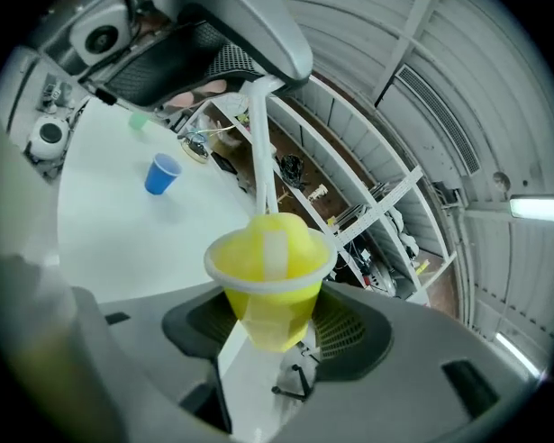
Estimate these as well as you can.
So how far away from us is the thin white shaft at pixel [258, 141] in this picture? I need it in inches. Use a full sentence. The thin white shaft at pixel [258, 141] lies at roughly 2.6in from the camera.
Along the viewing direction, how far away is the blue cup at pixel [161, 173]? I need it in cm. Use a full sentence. The distance from the camera to the blue cup at pixel [161, 173] is 21.8cm.
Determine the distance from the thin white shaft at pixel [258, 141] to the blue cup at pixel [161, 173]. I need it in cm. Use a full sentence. A straight line from the thin white shaft at pixel [258, 141] to the blue cup at pixel [161, 173] would be 27.6cm long.
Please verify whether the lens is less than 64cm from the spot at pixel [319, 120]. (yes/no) No
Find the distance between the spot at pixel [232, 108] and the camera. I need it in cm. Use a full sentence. The spot at pixel [232, 108] sits 42.8cm from the camera.
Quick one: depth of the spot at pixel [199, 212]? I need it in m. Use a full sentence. Looking through the camera, the spot at pixel [199, 212] is about 0.364m away.
